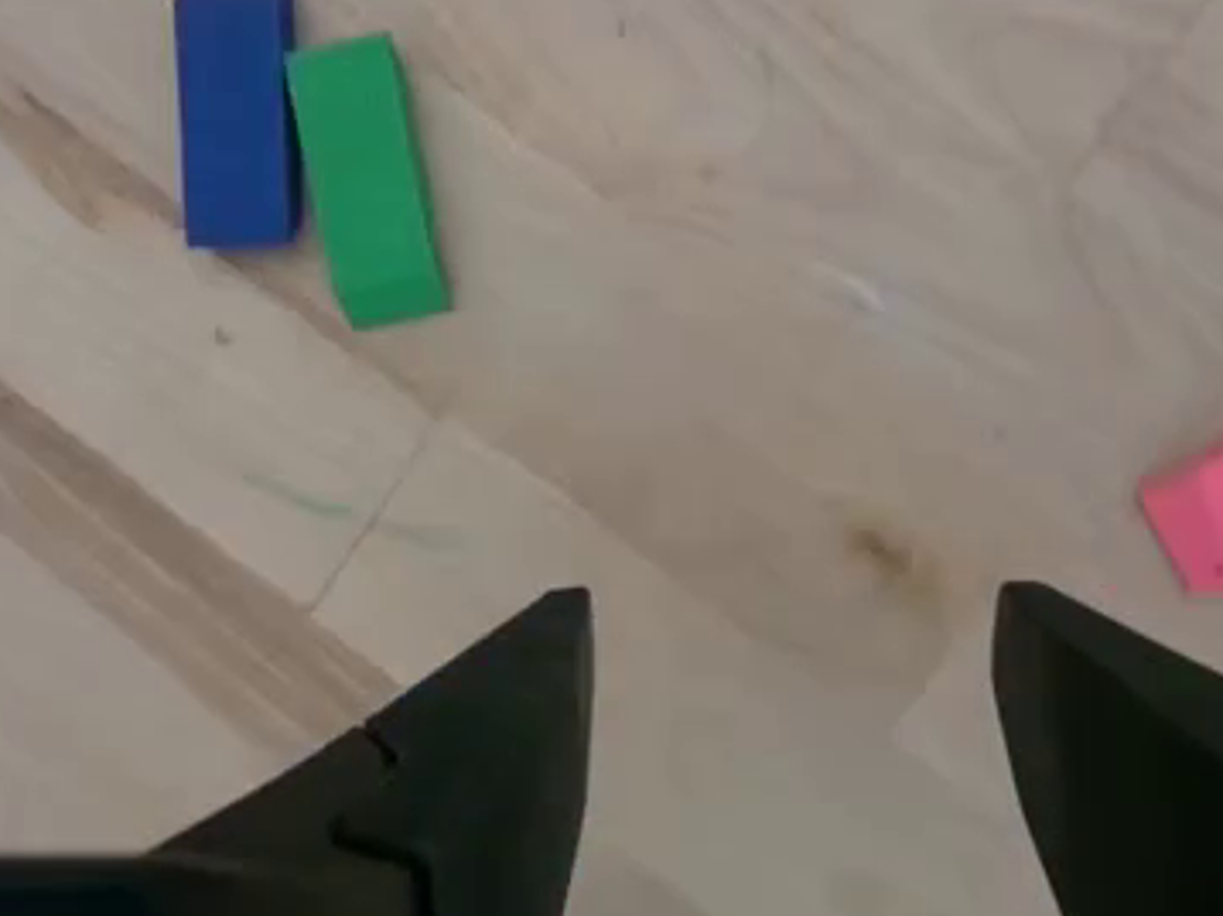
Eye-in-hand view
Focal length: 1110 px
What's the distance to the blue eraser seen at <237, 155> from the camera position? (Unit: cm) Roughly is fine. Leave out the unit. 19
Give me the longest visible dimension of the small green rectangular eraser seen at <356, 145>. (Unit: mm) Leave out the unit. 49
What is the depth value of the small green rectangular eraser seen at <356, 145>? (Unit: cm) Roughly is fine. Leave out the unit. 19
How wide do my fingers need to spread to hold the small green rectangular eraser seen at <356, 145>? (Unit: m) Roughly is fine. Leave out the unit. 0.02
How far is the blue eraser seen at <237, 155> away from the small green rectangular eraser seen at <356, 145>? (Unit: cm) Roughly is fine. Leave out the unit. 2
